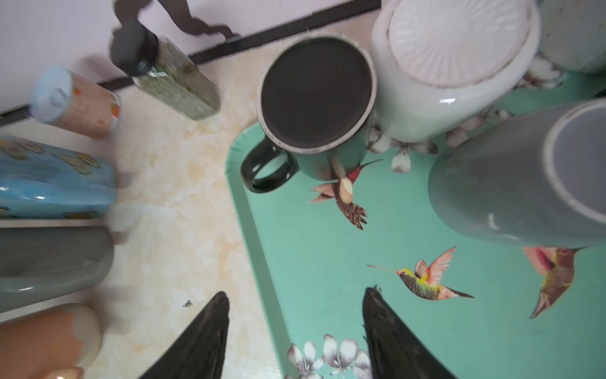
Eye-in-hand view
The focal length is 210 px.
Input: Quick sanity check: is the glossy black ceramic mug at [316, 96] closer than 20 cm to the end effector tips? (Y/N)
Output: Y
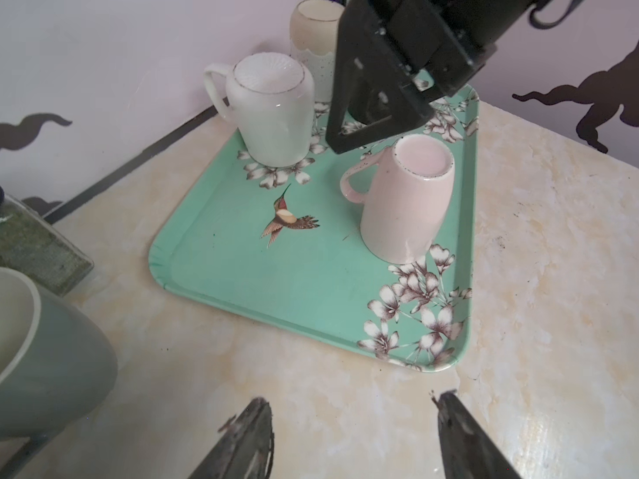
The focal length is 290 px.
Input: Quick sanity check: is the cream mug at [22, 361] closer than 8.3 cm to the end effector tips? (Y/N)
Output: N
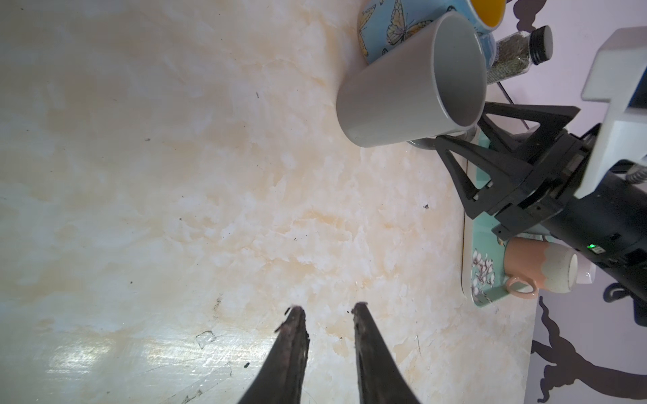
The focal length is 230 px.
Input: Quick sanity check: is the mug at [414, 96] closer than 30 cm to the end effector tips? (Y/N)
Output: Y
